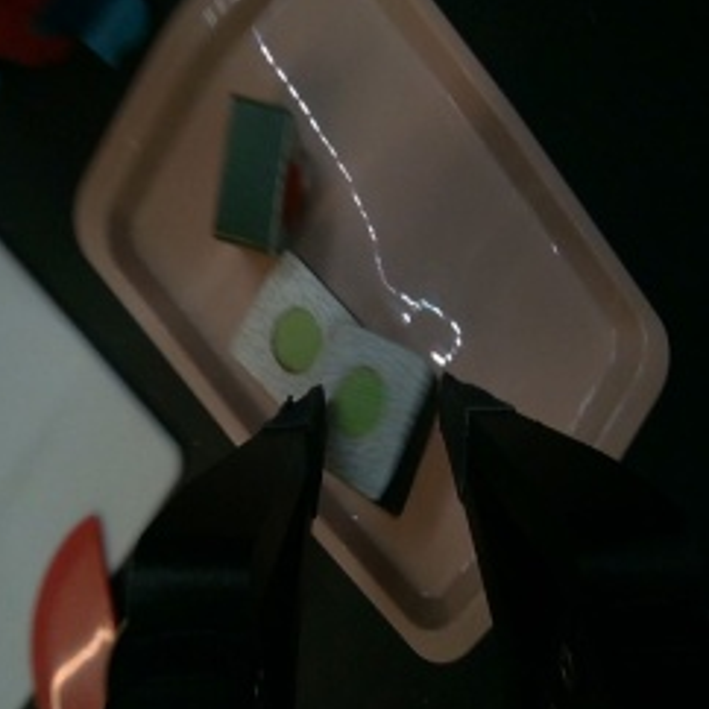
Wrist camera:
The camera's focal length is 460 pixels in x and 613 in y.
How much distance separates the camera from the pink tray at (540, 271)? ~18.3 centimetres
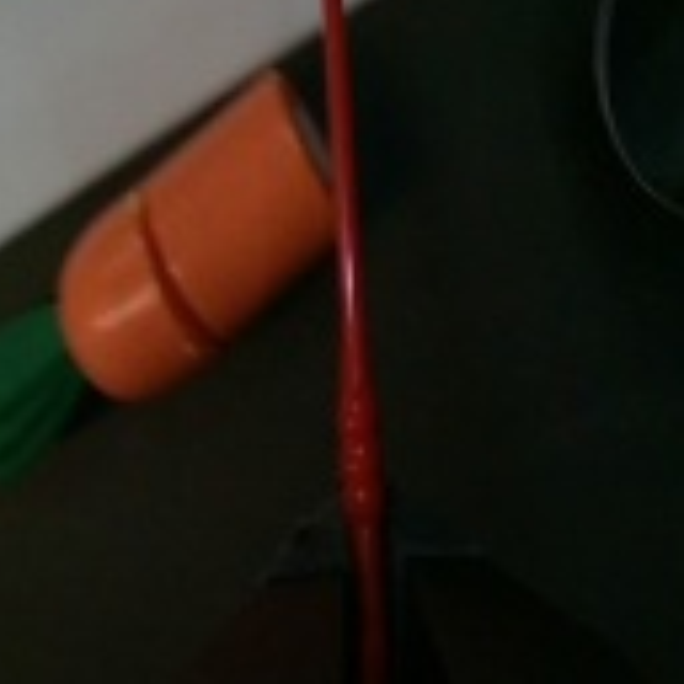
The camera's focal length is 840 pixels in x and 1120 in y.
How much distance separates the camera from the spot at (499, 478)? ~21.9 centimetres
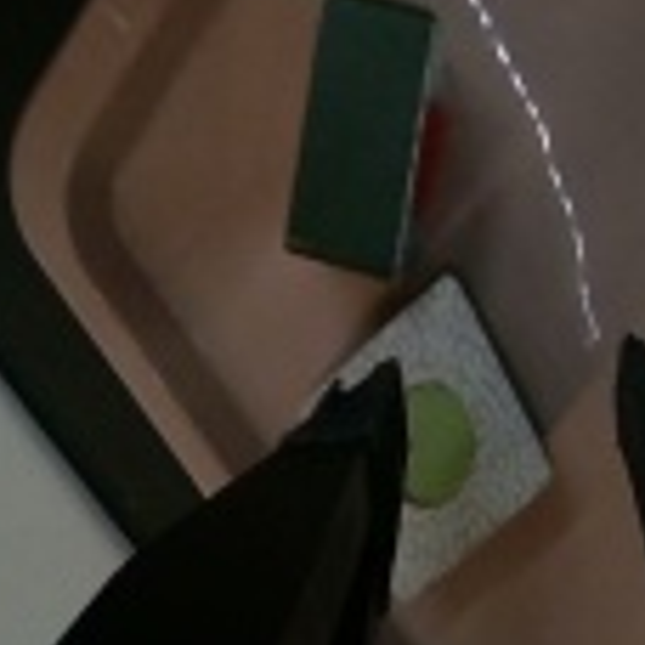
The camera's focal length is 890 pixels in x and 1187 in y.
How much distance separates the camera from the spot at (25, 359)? ~19.8 centimetres
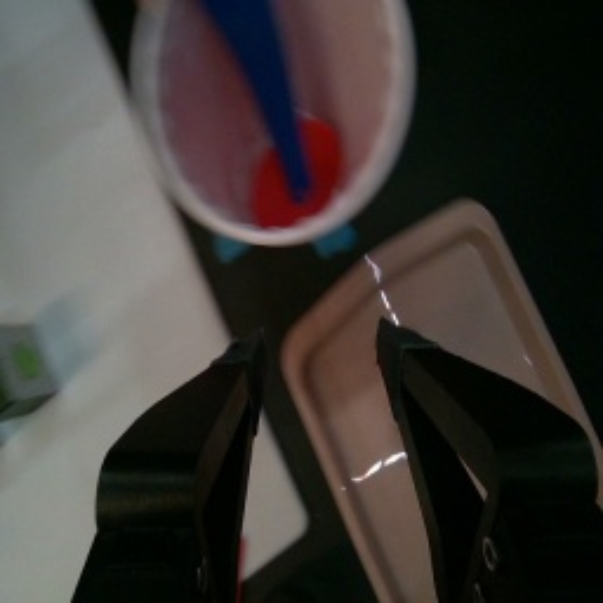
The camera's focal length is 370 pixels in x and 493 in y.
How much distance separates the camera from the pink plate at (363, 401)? ~22.2 centimetres
